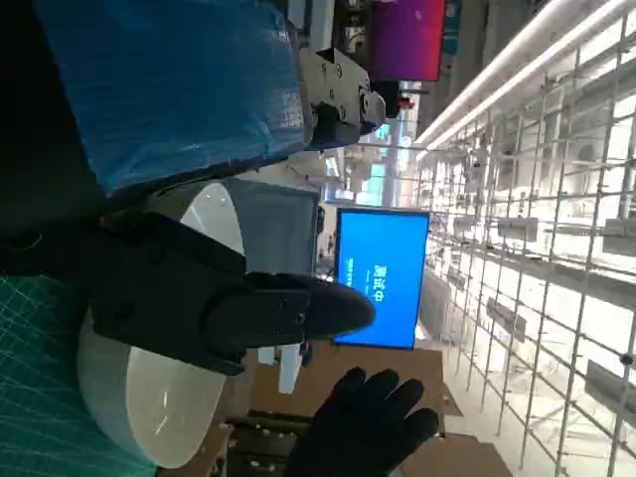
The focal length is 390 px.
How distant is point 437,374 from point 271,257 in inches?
126.64

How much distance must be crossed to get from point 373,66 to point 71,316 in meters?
1.992

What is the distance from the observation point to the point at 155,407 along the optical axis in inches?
14.28

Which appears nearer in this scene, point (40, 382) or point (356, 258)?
point (40, 382)

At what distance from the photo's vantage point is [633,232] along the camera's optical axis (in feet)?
8.553

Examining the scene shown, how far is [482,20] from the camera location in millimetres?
4065

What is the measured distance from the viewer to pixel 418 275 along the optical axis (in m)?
1.515

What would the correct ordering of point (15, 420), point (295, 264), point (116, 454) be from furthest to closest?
point (295, 264)
point (116, 454)
point (15, 420)

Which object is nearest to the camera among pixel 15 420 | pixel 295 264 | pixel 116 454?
pixel 15 420

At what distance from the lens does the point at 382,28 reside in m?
1.904

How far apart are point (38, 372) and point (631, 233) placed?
3.330 metres

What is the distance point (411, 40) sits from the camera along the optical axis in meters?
1.915

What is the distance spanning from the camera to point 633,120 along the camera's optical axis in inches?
104.01

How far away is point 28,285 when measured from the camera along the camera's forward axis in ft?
0.705

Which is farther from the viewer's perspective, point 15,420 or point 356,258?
point 356,258

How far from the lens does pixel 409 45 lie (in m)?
1.921

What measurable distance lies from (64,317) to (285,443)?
2933 mm

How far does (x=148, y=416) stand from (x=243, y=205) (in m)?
0.943

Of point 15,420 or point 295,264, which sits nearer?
point 15,420

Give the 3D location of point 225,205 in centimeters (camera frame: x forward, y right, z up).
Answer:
(38.9, -9.1, 3.6)

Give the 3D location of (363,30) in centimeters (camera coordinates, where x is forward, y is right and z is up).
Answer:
(200.6, 24.1, 109.2)

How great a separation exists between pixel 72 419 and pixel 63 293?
0.084 metres

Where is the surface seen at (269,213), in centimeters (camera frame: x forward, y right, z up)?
(121.2, -14.5, 8.7)
